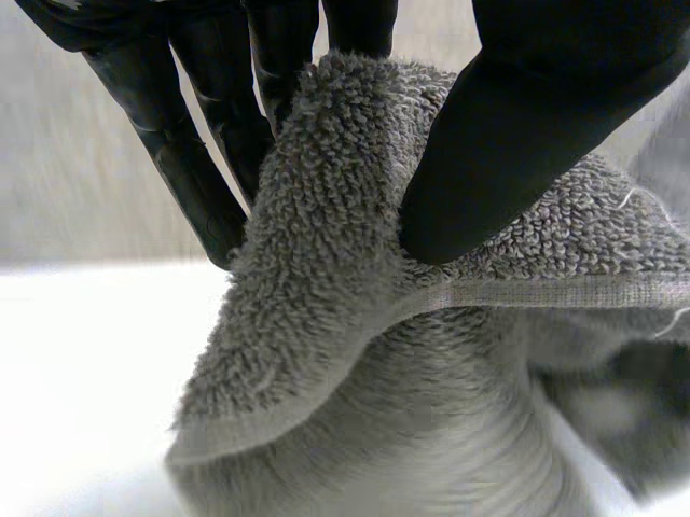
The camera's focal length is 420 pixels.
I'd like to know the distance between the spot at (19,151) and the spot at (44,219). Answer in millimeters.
90 mm.
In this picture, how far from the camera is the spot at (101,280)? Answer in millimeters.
567 mm.
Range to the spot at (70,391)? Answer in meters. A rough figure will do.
0.35 m.
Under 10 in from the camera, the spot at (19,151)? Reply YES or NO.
NO.
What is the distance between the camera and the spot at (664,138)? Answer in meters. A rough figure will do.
1.21 m.
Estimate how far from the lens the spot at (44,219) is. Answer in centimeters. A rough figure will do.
57 cm.
